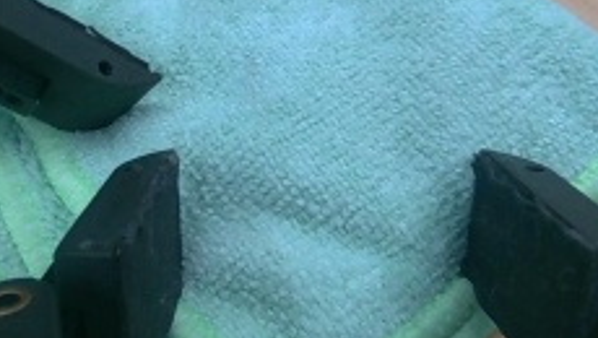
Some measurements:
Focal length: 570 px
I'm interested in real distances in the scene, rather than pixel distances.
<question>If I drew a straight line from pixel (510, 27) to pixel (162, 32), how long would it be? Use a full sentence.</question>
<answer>Pixel (510, 27) and pixel (162, 32) are 7.0 centimetres apart.</answer>
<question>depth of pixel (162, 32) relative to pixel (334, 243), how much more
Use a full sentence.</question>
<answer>The front-to-back separation from pixel (334, 243) back to pixel (162, 32) is 2.5 centimetres.</answer>
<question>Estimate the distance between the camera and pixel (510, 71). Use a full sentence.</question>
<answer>The range from the camera to pixel (510, 71) is 10.5 centimetres.</answer>
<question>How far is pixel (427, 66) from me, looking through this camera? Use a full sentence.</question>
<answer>From where the picture was taken, pixel (427, 66) is about 10.7 centimetres away.</answer>
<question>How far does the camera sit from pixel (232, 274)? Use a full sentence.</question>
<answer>Seen from the camera, pixel (232, 274) lies at a depth of 8.9 centimetres.</answer>
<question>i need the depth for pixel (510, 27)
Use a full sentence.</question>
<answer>The camera is separated from pixel (510, 27) by 11.0 centimetres.</answer>
